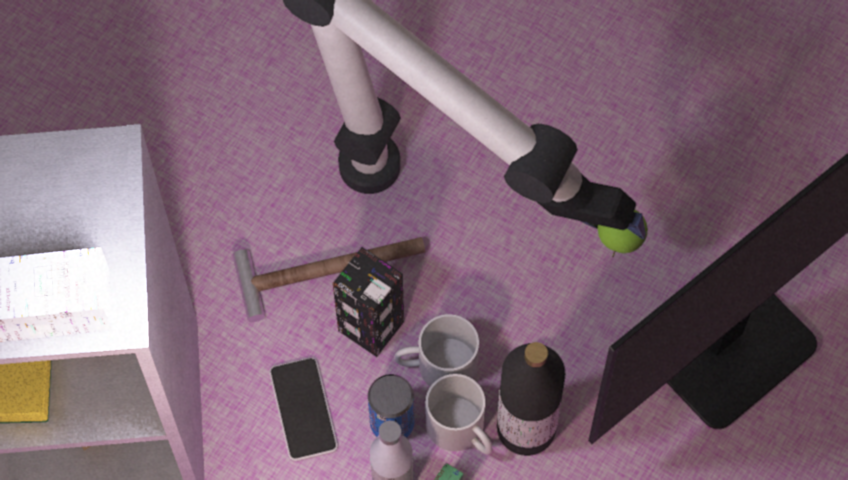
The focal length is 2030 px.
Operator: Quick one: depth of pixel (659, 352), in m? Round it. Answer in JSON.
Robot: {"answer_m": 2.7}
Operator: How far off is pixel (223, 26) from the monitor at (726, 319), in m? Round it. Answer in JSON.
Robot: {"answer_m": 1.0}
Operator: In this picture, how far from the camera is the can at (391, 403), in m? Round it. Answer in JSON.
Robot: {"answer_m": 2.9}
